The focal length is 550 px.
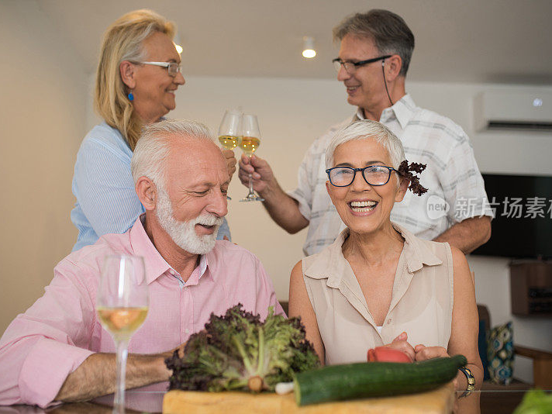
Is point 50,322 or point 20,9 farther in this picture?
point 20,9

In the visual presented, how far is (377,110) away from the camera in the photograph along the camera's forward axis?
289 cm

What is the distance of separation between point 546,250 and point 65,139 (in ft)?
15.8

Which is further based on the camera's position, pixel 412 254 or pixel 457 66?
pixel 457 66

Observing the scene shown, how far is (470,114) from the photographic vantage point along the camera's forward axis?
19.4 feet

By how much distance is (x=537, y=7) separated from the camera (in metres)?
4.28

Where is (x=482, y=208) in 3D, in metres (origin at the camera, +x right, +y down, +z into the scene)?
(0.96, 0.01, 2.52)

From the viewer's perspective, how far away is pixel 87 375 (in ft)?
4.20

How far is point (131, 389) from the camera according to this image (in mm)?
1321

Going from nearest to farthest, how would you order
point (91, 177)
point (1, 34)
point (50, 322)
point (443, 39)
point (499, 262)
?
point (50, 322)
point (91, 177)
point (1, 34)
point (443, 39)
point (499, 262)

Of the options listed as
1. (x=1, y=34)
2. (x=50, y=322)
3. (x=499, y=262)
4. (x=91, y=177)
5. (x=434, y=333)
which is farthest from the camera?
(x=499, y=262)

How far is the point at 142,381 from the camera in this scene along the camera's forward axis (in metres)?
1.31

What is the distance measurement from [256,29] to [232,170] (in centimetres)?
276

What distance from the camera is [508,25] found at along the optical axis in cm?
456

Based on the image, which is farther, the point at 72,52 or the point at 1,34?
the point at 72,52

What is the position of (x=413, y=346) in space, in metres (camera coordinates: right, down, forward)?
(0.43, 0.44, 1.72)

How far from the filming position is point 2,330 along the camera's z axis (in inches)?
144

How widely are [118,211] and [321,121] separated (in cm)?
399

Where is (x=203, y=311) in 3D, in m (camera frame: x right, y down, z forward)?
(-0.24, 0.34, 1.79)

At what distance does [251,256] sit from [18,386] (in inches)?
37.6

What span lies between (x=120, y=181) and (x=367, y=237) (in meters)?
0.95

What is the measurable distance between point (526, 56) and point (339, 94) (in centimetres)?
184

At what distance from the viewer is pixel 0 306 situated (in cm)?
365
